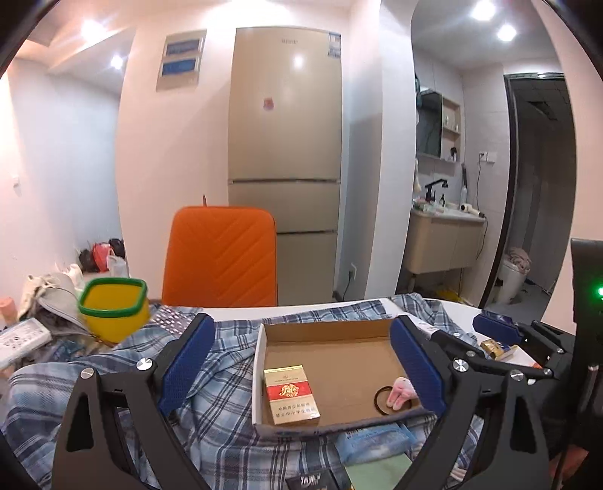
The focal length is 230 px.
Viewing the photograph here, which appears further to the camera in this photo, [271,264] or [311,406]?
[271,264]

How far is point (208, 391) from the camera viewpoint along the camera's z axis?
266mm

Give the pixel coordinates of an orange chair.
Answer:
(222, 256)

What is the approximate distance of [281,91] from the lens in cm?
85.5

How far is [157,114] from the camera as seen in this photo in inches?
45.18

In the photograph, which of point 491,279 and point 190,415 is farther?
point 491,279

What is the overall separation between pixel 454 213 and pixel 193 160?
188.6 centimetres

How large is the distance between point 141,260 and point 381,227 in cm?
170.8

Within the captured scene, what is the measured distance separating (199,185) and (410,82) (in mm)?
1489

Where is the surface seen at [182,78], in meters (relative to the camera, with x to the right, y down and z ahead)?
(-0.803, -1.173, 1.092)

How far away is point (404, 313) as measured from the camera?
0.46 m

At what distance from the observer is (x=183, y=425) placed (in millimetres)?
188

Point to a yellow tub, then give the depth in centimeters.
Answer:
(114, 310), 27.4 centimeters

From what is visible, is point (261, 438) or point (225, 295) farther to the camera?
point (225, 295)

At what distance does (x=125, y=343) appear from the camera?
0.26 metres

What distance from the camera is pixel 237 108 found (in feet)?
2.78

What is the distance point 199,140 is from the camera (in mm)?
1289

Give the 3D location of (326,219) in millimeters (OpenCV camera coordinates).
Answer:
(127, -154, 1107)

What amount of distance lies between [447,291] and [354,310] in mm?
2040
